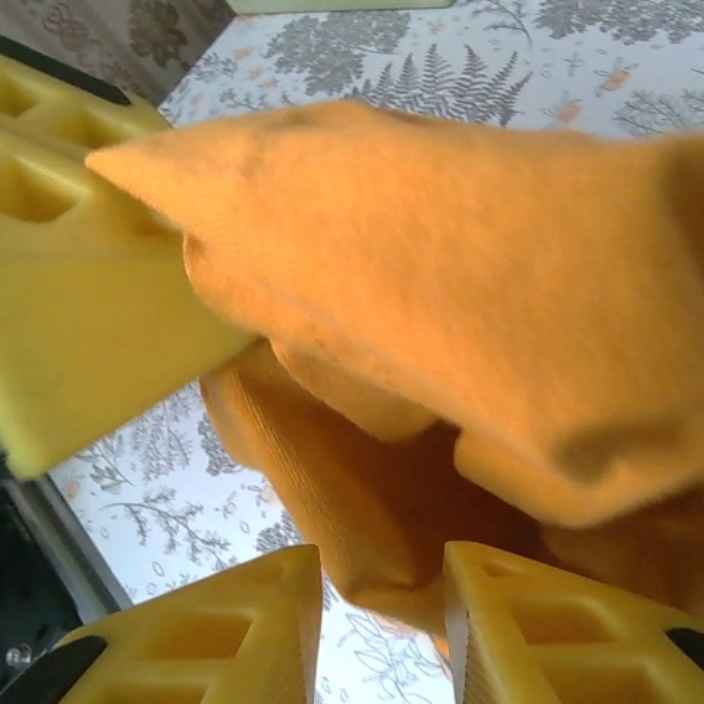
in gripper frame, up/down to the orange cloth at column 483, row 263 in inches? Tell me briefly. Answer: Estimate: 2.2 inches up.
To get my fingers lined up with the orange cloth, which way and how far do I move sideways in inches? Tell me briefly. Answer: 0.4 inches to the right or so.
distance camera the orange cloth
(Unit: inches) Tell me briefly. Answer: It's about 2.2 inches away.
